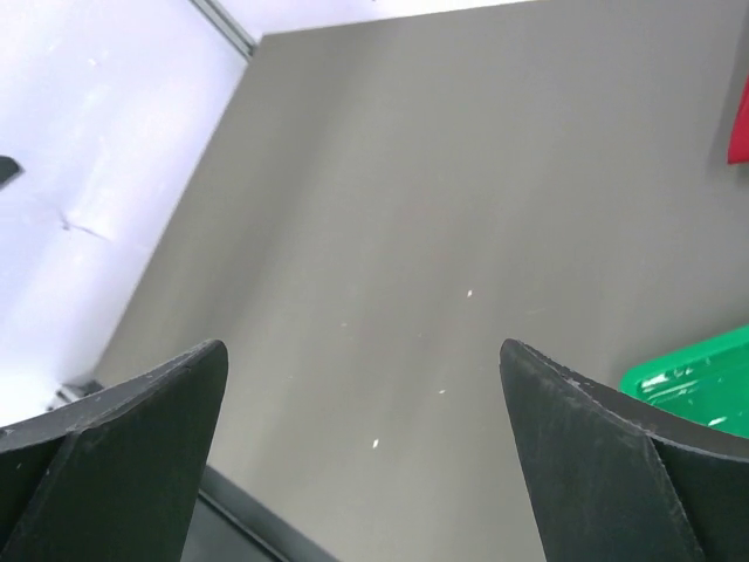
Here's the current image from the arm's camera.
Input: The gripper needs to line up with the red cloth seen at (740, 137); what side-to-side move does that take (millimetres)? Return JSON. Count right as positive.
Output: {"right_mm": 311}
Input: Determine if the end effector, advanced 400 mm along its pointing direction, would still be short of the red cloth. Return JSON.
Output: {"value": false}
